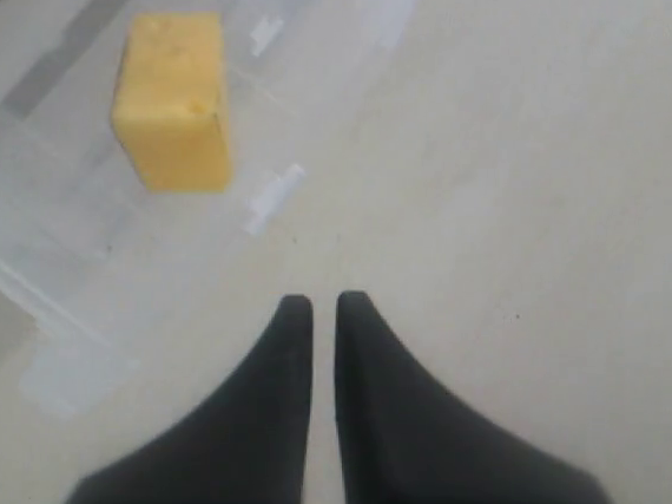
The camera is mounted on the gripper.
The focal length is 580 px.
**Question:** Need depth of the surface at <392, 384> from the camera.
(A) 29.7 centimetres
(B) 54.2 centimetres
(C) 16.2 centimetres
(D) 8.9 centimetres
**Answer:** D

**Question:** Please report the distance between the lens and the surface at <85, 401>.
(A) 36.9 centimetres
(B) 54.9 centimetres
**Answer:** A

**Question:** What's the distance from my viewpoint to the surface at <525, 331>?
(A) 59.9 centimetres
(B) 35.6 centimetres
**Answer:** B

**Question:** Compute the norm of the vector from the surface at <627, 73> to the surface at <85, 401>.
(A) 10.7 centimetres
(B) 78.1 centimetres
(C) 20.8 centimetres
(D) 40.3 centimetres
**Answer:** D

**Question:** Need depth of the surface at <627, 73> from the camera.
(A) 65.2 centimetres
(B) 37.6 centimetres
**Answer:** B

